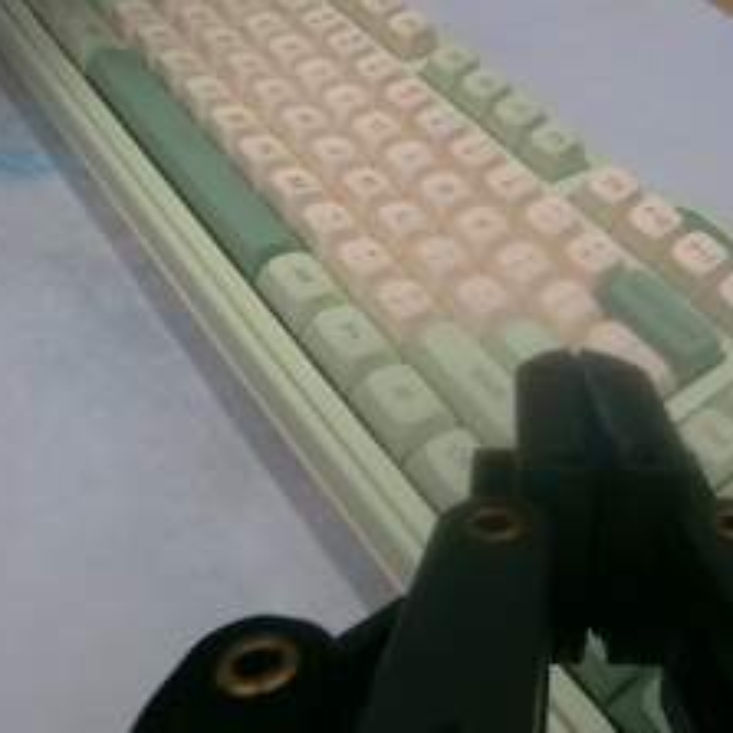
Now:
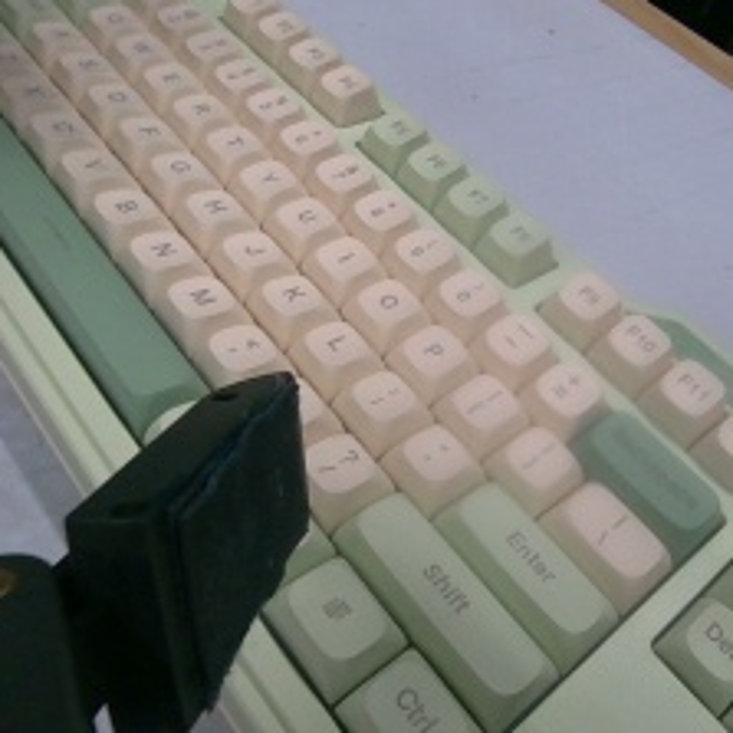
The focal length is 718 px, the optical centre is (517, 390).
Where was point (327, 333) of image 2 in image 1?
[395, 209]
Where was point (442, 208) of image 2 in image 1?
[490, 120]
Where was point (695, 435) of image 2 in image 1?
[702, 291]
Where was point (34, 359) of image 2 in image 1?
[171, 228]
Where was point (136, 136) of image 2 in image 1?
[240, 68]
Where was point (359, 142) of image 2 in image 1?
[421, 72]
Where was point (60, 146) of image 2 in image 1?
[183, 74]
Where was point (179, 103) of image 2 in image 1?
[273, 42]
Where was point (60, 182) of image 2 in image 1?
[185, 102]
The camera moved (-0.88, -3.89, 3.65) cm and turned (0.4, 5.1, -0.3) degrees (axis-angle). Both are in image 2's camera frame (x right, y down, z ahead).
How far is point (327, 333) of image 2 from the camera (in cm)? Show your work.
Same point in image 1: (395, 209)
Lens distortion: small
Corrected for the turn = (395, 209) rotated by (-0.4, -5.1, 0.3) degrees = (329, 210)
Parallax in y = 210 - 333 = -123 px
Pixels from centre = 210 - 390 = -180 px
Depth = (focal length × move down - pixels from centre × move ahead) / parallax = (718 × (-3.89) - (-180) × 3.65) / (-123) = (-2793.02 - (-657)) / (-123) = -2136.02 / (-123) = 17.4 cm
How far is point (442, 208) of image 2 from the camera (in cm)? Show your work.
Same point in image 1: (490, 120)
Lens distortion: small
Corrected for the turn = (490, 120) rotated by (-0.4, -5.1, 0.3) degrees = (427, 123)
Parallax in y = 123 - 208 = -85 px
Pixels from centre = 123 - 390 = -267 px
Depth = (focal length × move down - pixels from centre × move ahead) / parallax = (718 × (-3.89) - (-267) × 3.65) / (-85) = (-2793.02 - (-974.55)) / (-85) = -1818.47 / (-85) = 21.4 cm
